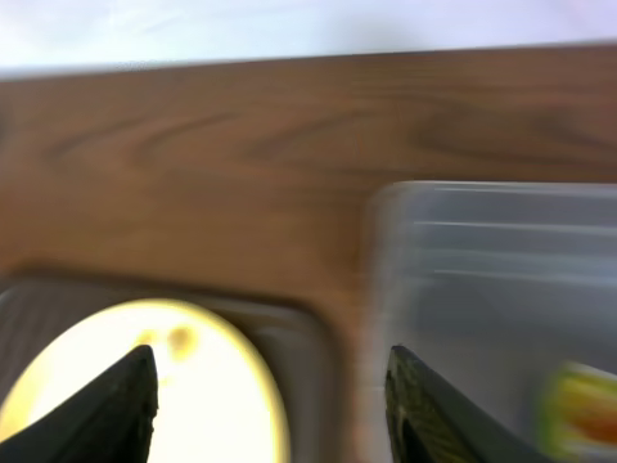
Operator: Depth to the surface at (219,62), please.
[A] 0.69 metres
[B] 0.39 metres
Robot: B
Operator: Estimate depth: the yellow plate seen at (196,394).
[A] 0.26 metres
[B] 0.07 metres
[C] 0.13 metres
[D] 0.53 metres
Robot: A
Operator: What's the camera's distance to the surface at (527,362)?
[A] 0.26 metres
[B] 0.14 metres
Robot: A
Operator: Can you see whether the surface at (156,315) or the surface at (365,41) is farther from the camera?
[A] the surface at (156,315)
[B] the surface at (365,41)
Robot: B
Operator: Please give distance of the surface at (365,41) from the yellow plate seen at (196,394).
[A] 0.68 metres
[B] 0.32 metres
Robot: B
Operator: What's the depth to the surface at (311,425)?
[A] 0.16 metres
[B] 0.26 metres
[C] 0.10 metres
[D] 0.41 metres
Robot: B
